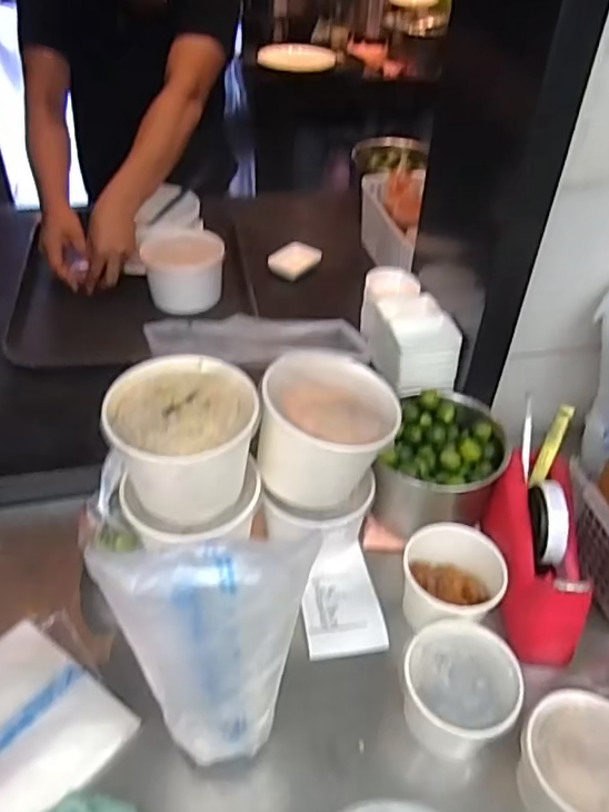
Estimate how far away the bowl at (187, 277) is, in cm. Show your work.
Edge pixels: (181, 228), (181, 316)
Physical size ~ 13.1 cm
Apparent size = 316 - 228 = 88 px
Focal length ~ 650 px
Distance from the camera = focal length * physical size / apparent size = 650 * 13.1 / 88 = 96.8 cm
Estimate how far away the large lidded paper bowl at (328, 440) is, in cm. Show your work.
Edge pixels: (325, 350), (325, 511)
Physical size ~ 16.3 cm
Apparent size = 511 - 350 = 161 px
Distance from the camera = focal length * physical size / apparent size = 650 * 16.3 / 161 = 65.8 cm
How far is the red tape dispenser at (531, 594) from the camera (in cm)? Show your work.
Edge pixels: (516, 450), (556, 665)
Physical size ~ 22.7 cm
Apparent size = sqrt((556 - 516)**2 + (665 - 450)**2) = 219 px
Distance from the camera = focal length * physical size / apparent size = 650 * 22.7 / 219 = 67.4 cm
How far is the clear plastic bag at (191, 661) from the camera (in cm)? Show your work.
Edge pixels: (83, 554), (317, 554)
Physical size ~ 17.2 cm
Apparent size = 317 - 83 = 234 px
Distance from the camera = focal length * physical size / apparent size = 650 * 17.2 / 234 = 47.8 cm
